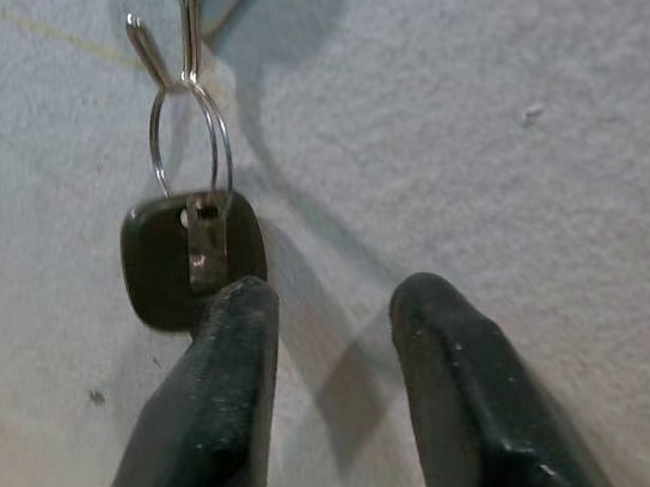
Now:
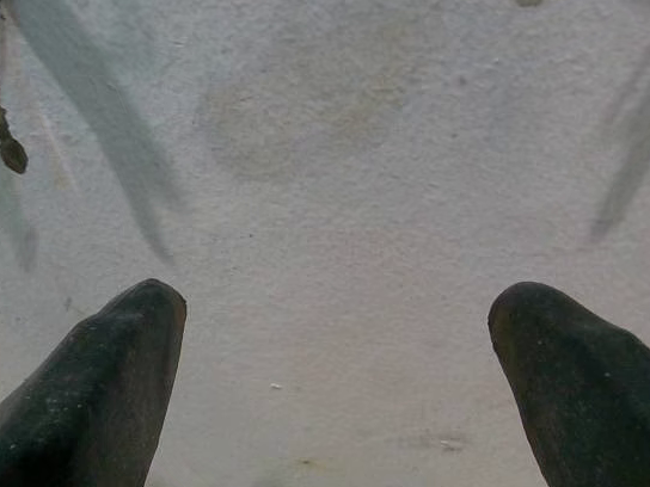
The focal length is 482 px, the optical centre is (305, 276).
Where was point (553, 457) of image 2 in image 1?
on the gripper
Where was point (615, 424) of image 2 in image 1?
on the gripper
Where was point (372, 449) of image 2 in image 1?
out of view
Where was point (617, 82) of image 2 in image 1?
out of view
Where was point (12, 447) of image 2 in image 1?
on the gripper
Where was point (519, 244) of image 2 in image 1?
out of view
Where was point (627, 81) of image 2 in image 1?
out of view
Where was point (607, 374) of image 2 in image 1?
on the gripper
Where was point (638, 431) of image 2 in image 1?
on the gripper
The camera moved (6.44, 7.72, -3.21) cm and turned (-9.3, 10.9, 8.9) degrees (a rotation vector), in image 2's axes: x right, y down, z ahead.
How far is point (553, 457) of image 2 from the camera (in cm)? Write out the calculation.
In image 1: it moves with the camera, so can't triangulate
Depth by eye ≈ 7.8 cm
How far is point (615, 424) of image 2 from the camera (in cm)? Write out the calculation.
In image 1: it moves with the camera, so can't triangulate
Depth by eye ≈ 6.3 cm
